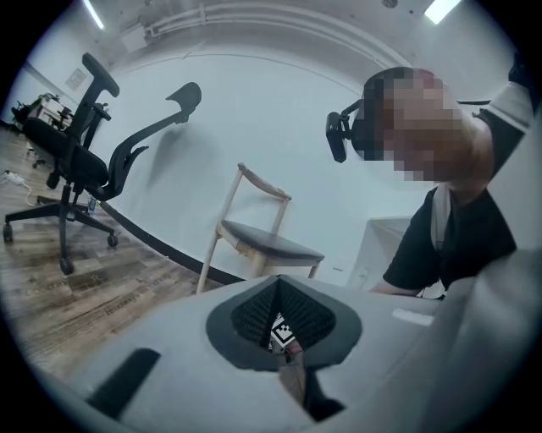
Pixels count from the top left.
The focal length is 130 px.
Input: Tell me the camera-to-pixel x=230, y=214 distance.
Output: 78.2 cm.
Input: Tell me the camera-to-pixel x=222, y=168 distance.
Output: 79.7 cm.
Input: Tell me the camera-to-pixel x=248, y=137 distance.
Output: 82.7 cm.
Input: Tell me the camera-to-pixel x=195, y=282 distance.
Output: 61.8 cm.
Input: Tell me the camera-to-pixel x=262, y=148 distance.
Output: 82.8 cm.
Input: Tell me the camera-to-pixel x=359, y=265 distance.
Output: 82.5 cm.
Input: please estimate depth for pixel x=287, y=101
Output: 88.0 cm.
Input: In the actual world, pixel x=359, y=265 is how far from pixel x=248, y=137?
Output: 125.9 cm.
